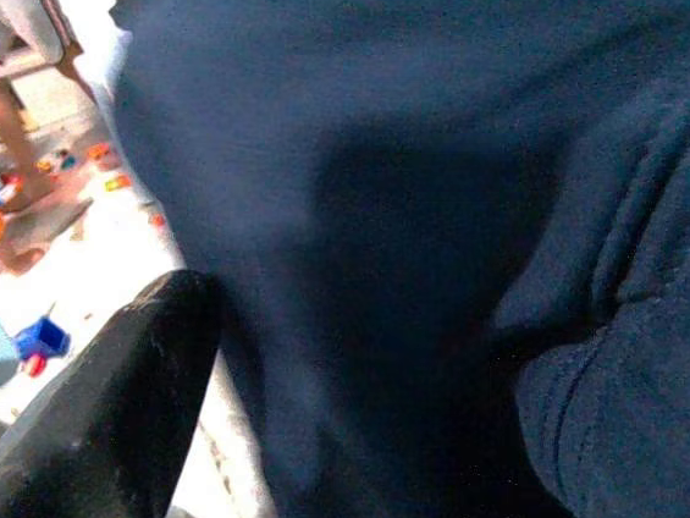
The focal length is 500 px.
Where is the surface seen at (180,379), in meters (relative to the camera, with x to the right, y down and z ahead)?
(-0.026, 0.019, 0.078)

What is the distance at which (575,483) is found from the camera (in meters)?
0.079

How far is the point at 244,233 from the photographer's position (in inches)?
3.55

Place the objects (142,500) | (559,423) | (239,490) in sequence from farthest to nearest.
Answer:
(239,490)
(559,423)
(142,500)

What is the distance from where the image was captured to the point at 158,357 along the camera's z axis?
0.234 ft

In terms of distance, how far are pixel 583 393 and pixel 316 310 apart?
0.154ft

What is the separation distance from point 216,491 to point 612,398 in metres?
0.906

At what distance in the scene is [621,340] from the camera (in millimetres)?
78

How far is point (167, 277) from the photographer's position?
0.290ft

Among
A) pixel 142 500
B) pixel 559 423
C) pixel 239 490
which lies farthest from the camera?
pixel 239 490

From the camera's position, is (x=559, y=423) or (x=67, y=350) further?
(x=67, y=350)

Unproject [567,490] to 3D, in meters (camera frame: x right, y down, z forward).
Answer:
(0.037, 0.038, 0.081)

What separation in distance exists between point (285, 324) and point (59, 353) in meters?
1.037

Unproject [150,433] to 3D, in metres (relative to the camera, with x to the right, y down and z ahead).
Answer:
(-0.027, 0.024, 0.068)

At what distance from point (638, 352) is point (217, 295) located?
0.068 meters

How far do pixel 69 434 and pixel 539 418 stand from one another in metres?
0.075

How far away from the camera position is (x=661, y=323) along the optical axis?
0.244ft

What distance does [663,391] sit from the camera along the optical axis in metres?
0.065

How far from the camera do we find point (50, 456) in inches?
2.15

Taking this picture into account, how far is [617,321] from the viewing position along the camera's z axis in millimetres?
82

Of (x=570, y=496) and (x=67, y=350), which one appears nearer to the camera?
(x=570, y=496)
